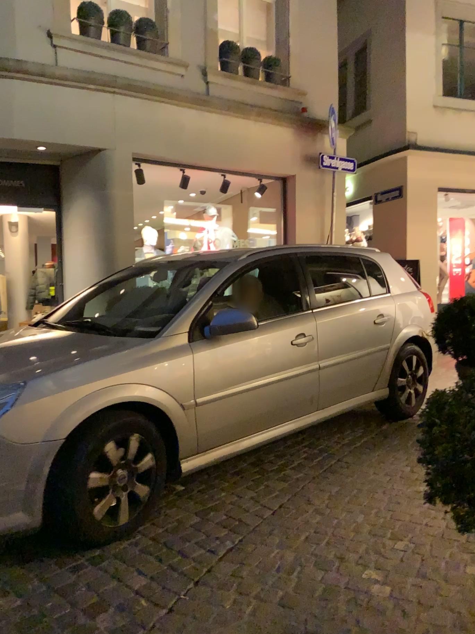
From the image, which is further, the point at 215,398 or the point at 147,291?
the point at 147,291

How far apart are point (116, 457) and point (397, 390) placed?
2662 millimetres

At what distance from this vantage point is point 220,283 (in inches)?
127

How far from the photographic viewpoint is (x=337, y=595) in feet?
7.01

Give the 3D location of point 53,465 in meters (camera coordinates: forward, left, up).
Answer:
(2.43, 0.81, -0.65)

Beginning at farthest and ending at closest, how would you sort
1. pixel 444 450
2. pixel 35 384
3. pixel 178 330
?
pixel 178 330 > pixel 35 384 > pixel 444 450

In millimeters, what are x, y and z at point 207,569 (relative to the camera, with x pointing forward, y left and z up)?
(2343, 128, -1071)

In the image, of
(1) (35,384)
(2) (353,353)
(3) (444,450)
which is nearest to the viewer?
(3) (444,450)

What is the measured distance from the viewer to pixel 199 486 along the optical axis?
10.6ft

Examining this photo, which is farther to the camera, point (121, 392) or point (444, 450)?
point (121, 392)

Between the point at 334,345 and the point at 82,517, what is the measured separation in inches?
80.4

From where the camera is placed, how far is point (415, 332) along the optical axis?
4432mm

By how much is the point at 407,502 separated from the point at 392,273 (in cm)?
241

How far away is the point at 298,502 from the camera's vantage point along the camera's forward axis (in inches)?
118

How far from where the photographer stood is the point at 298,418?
11.8 ft

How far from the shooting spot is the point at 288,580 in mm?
2250

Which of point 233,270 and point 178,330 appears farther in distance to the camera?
point 233,270

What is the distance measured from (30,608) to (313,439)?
93.4 inches

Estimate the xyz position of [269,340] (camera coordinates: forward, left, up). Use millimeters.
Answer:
(3337, -195, -143)

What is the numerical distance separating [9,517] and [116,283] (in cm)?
193

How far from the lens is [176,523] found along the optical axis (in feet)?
9.11

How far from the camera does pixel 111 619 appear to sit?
2.03 m

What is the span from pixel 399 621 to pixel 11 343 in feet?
7.31
